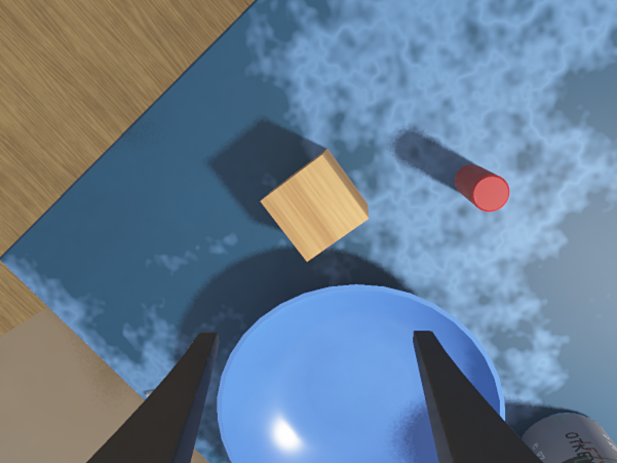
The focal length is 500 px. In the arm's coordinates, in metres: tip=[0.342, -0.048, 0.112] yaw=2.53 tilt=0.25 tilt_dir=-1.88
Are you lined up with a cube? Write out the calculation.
Cube: pixel (316, 205)
Going straight down, the gripper lands at: (337, 230)
Offset right in the image ≈ -0.010 m
Offset up in the image ≈ 0.025 m
Image right, in the arm's axes = (cos(yaw), sin(yaw)) = (cos(2.53), sin(2.53)) = (-0.819, 0.574)
Image up, in the arm's axes = (-sin(yaw), cos(yaw)) = (-0.574, -0.819)
Move = offset right · image right + offset up · image up = -0.010 · (-0.819, 0.574) + 0.025 · (-0.574, -0.819) = (-0.006, -0.026) m
Target = tip + move = (0.342, -0.048) + (-0.006, -0.026) = (0.336, -0.074) m
Distance to move = √((-0.006)² + (-0.026)²) = 0.027 m
Lined up (within 0.02 m)? 0.027 ≥ 0.02, so no
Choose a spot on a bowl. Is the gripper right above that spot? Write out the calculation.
Bowl: pixel (342, 393)
Going straight down, the gripper lands at: (337, 230)
Offset right in the image ≈ 0.003 m
Offset up in the image ≈ -0.121 m
Image right, in the arm's axes = (cos(yaw), sin(yaw)) = (cos(2.53), sin(2.53)) = (-0.819, 0.574)
Image up, in the arm's axes = (-sin(yaw), cos(yaw)) = (-0.574, -0.819)
Move = offset right · image right + offset up · image up = 0.003 · (-0.819, 0.574) + (-0.121) · (-0.574, -0.819) = (0.067, 0.101) m
Target = tip + move = (0.342, -0.048) + (0.067, 0.101) = (0.409, 0.053) m
Distance to move = √(0.067² + 0.101²) = 0.121 m
Lined up (within 0.02 m)? 0.121 ≥ 0.02, so no
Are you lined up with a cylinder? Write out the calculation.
Cylinder: pixel (481, 187)
Going straight down, the gripper lands at: (337, 230)
Offset right in the image ≈ 0.080 m
Offset up in the image ≈ 0.038 m
Image right, in the arm's axes = (cos(yaw), sin(yaw)) = (cos(2.53), sin(2.53)) = (-0.819, 0.574)
Image up, in the arm's axes = (-sin(yaw), cos(yaw)) = (-0.574, -0.819)
Move = offset right · image right + offset up · image up = 0.080 · (-0.819, 0.574) + 0.038 · (-0.574, -0.819) = (-0.087, 0.015) m
Target = tip + move = (0.342, -0.048) + (-0.087, 0.015) = (0.255, -0.033) m
Distance to move = √((-0.087)² + 0.015²) = 0.088 m
Lined up (within 0.02 m)? 0.088 ≥ 0.02, so no
